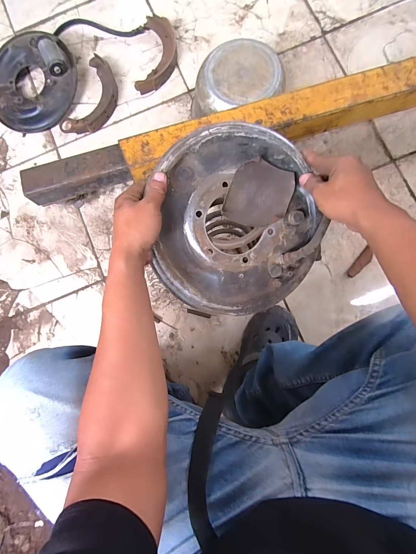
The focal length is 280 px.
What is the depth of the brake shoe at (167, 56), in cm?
75.7
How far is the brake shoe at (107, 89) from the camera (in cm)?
76.2
